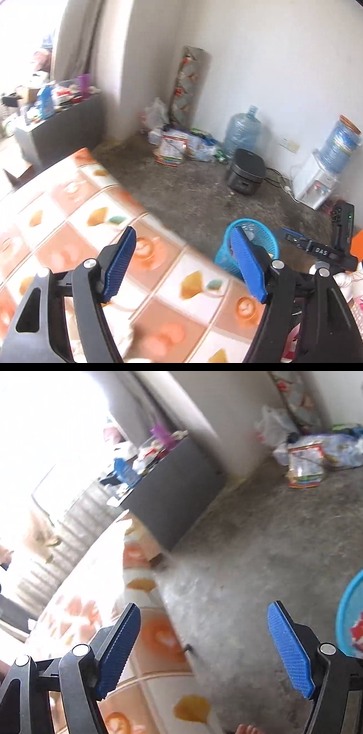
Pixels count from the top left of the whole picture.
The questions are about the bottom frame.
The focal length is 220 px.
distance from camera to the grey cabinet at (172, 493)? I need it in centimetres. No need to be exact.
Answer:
117 cm
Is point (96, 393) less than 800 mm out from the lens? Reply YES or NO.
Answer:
NO
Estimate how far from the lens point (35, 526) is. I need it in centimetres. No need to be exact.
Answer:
203 cm
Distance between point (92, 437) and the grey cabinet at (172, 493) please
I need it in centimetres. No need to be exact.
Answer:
156 cm
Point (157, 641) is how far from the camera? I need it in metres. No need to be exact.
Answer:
0.23 m
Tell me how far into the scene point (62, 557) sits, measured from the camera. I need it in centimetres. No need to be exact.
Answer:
236 cm
